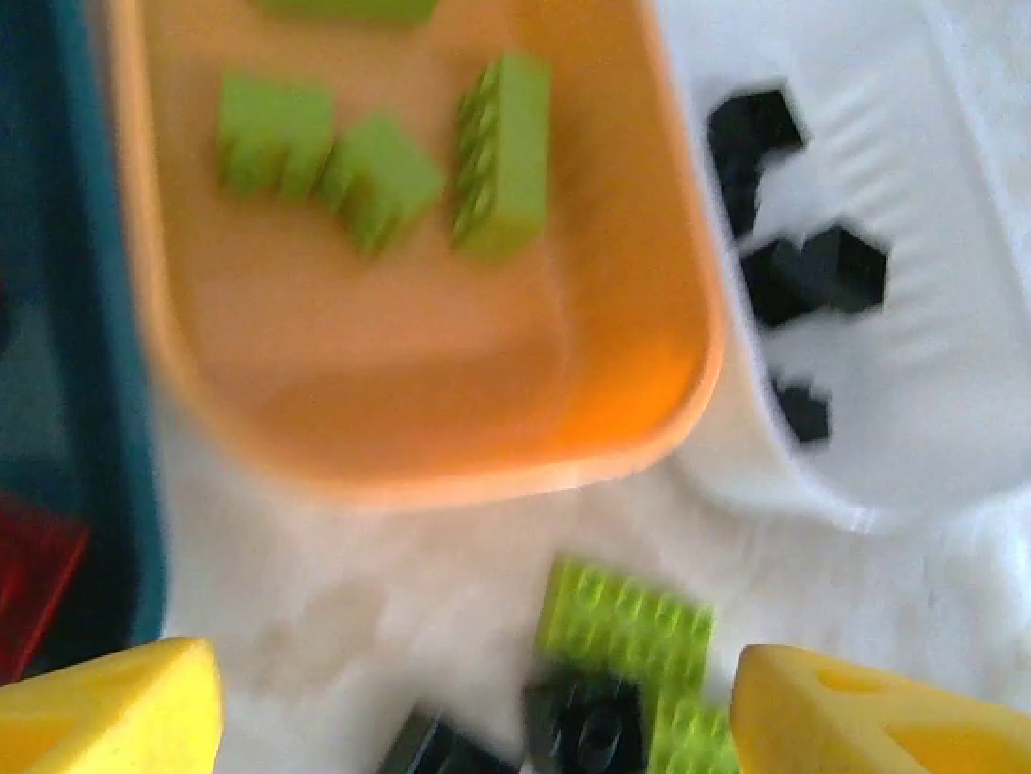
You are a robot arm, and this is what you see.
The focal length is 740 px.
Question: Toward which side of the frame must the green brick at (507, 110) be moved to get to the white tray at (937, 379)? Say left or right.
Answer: Right.

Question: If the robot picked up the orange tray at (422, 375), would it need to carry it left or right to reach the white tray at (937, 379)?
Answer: Right.

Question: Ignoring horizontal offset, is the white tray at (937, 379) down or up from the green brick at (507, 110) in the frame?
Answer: Down.

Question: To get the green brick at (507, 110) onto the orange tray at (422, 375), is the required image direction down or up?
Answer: Down.

